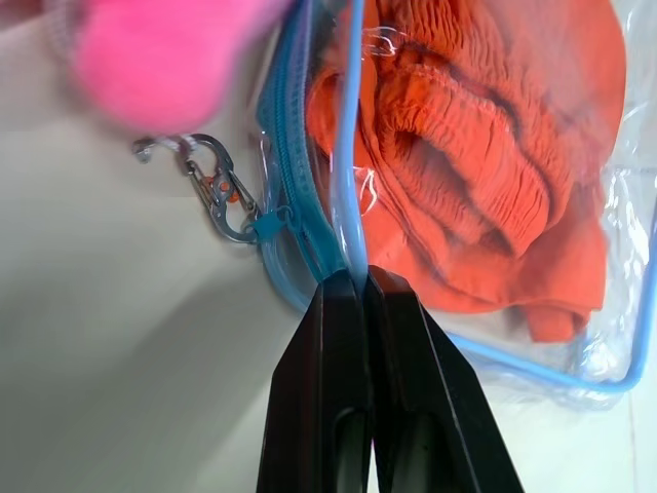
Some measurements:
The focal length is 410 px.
- how far away is pixel <482, 193> from the camera in this shot
I need it in inches. Answer in a sentence.
- From the lens, pixel <482, 193> is about 5.1 inches away.
- Distance, pixel <437, 268> to pixel <482, 193>, in inches? Answer in a sentence.
- A string stretched from pixel <437, 268> to pixel <482, 193> would measure 1.1 inches.
- Less than 4 inches from the camera: is that where pixel <437, 268> is?
- No
- how far away is pixel <284, 117> from the camera in this shot
I need it in inches. Answer in a sentence.
- The picture puts pixel <284, 117> at a depth of 4.0 inches.
- Could you estimate how far pixel <499, 63> is from the camera, in inches? Answer in a sentence.
- As far as I can tell, pixel <499, 63> is 5.1 inches from the camera.
- depth from camera for pixel <297, 119>
I need it in inches. Answer in a sentence.
- Pixel <297, 119> is at a depth of 3.9 inches.
- What distance separates pixel <499, 63> from pixel <284, 117>, in inches? Tell me briefly.
- Straight-line distance, pixel <499, 63> to pixel <284, 117>: 3.0 inches.
